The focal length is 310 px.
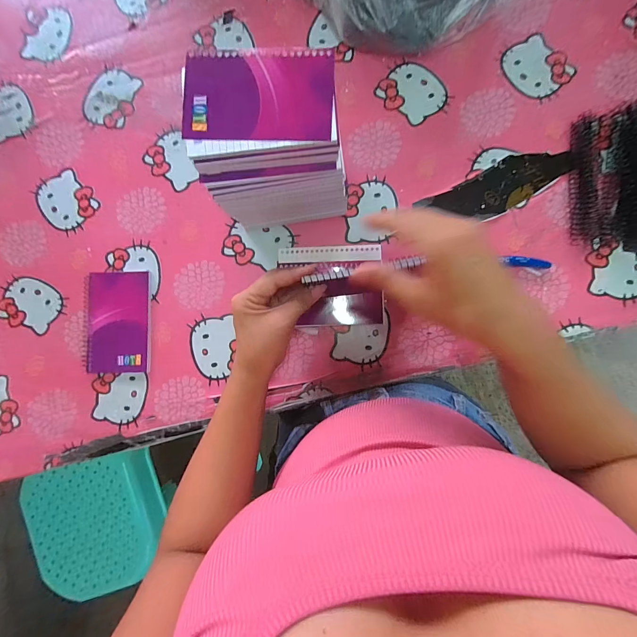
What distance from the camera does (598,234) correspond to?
0.371 metres

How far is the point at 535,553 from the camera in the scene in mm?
144

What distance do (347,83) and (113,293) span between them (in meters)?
0.411

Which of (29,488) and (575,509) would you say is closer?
(575,509)

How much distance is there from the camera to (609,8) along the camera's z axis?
0.394 meters

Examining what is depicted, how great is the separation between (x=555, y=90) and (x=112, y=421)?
701 millimetres

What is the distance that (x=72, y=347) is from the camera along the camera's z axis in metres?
0.406

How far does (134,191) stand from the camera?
0.417m

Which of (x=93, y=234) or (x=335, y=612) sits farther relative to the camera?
(x=93, y=234)

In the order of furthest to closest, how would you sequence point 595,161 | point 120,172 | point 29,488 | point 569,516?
point 29,488, point 120,172, point 595,161, point 569,516

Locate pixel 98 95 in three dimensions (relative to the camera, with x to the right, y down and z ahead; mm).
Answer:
(-301, -306, 425)

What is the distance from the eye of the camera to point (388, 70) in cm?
40.5

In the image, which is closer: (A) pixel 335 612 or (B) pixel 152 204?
(A) pixel 335 612

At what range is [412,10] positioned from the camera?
13.95 inches

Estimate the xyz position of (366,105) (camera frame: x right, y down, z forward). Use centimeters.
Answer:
(6.3, -27.6, 40.3)

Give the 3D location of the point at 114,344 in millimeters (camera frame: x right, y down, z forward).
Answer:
(-264, 33, 401)

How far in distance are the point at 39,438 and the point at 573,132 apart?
0.775 meters

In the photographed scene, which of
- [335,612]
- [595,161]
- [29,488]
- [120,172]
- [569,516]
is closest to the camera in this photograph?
[335,612]

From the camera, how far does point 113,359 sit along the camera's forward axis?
15.79 inches

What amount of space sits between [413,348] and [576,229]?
0.242 m

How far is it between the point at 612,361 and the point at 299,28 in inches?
56.10

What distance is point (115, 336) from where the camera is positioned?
0.400m

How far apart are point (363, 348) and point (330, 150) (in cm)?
22.1
